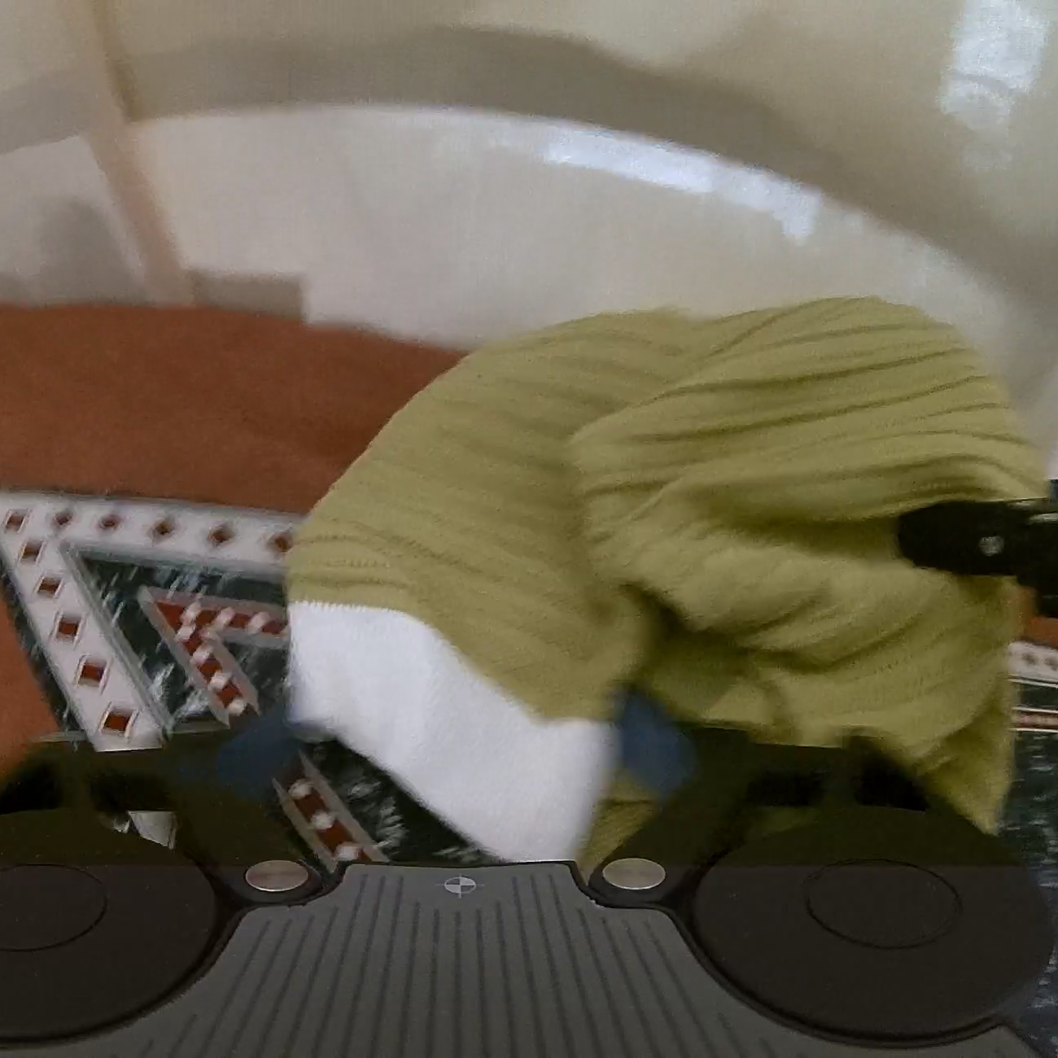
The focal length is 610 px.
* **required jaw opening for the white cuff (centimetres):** 3.1
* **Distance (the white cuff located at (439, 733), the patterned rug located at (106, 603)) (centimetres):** 11.0
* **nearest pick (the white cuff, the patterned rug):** white cuff
